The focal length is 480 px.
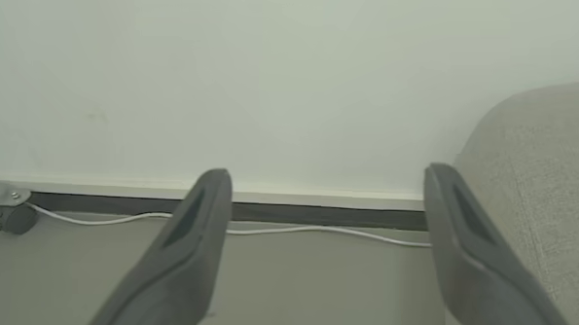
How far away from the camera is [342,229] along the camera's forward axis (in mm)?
827

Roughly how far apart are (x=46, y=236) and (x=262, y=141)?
1.489 feet

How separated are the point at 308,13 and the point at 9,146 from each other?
62.9cm

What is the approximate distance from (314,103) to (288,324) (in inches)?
12.56

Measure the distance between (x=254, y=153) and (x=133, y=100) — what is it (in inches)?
8.22

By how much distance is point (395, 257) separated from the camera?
76.9cm

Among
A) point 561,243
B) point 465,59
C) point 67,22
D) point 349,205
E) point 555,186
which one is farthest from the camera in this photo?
point 349,205

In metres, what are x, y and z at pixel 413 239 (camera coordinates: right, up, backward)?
(0.204, -0.128, -0.794)

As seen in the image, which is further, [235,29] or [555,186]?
[235,29]

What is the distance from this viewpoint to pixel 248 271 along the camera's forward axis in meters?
0.779

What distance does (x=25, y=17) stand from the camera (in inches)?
28.41

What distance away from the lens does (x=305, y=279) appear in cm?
75.6

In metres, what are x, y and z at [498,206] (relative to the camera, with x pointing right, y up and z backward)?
(0.164, -0.035, -0.371)

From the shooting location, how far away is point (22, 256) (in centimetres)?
87.7

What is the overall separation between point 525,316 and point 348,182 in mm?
725

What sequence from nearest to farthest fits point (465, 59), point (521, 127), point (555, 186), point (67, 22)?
point (555, 186)
point (521, 127)
point (465, 59)
point (67, 22)

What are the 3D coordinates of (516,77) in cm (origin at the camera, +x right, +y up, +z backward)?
(30.0, 11.3, -61.6)

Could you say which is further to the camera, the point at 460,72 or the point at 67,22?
the point at 67,22

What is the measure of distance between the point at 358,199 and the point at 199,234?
71.9 cm

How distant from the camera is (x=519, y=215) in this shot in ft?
1.126

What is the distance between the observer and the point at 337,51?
64.8cm

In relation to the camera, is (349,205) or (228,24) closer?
(228,24)

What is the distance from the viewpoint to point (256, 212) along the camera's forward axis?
33.98 inches
